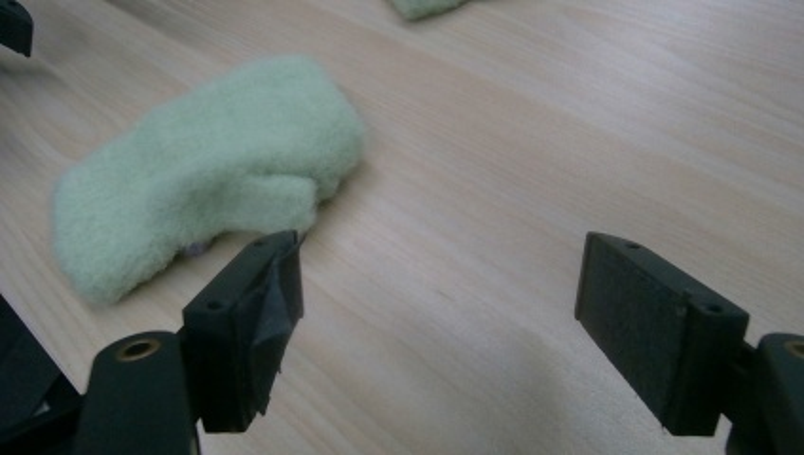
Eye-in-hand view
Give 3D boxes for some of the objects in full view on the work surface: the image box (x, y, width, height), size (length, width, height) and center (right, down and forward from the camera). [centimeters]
1. green fuzzy cloth: [53, 57, 311, 246], [11.1, 6.8, 2.7], [-7.1, -1.9, 15.4] cm

